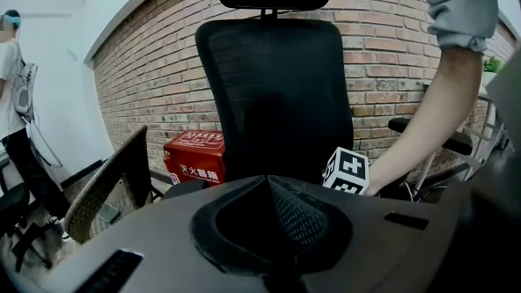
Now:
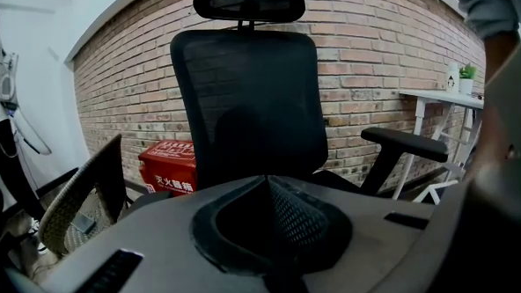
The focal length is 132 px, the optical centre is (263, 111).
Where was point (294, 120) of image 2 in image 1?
[321, 109]
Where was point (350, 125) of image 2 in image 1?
[375, 116]
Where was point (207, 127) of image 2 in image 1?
[236, 115]
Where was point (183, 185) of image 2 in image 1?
[208, 173]
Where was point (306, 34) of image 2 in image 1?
[330, 22]
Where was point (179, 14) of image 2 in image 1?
[198, 6]
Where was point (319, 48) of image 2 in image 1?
[344, 36]
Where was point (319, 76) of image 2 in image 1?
[345, 64]
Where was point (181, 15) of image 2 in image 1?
[201, 7]
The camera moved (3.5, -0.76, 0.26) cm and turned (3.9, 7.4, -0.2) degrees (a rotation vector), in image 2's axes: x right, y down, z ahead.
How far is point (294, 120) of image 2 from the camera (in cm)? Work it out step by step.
Same point in image 1: (321, 109)
Lens distortion: small
Corrected for the turn = (321, 109) rotated by (-3.9, -7.4, 0.2) degrees = (302, 118)
Disparity in x = 302 - 294 = 8 px, too small to triangulate
Depth by eye ≈ 44.6 cm
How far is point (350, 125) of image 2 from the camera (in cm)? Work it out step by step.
Same point in image 1: (375, 116)
Lens distortion: too large to triangulate
Depth by eye ≈ 59.1 cm
